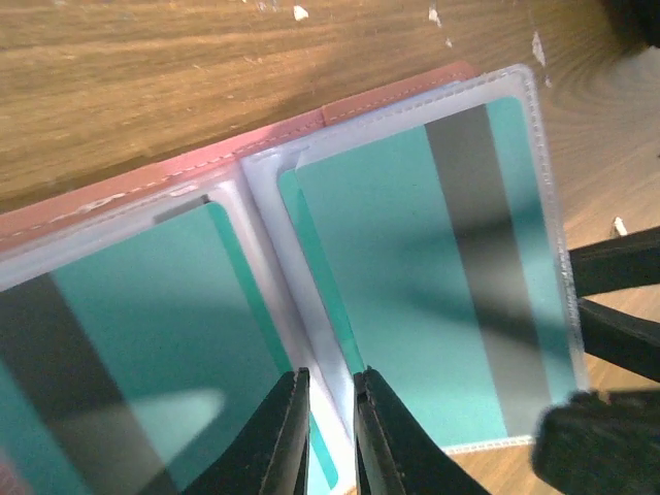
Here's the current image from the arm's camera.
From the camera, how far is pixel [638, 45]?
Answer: 20.5 centimeters.
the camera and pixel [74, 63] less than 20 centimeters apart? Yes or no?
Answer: Yes.
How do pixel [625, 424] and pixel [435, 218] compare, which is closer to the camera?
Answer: Pixel [625, 424].
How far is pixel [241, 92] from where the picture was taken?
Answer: 9.6 centimeters.
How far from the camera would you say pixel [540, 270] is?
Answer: 9.2 centimeters.
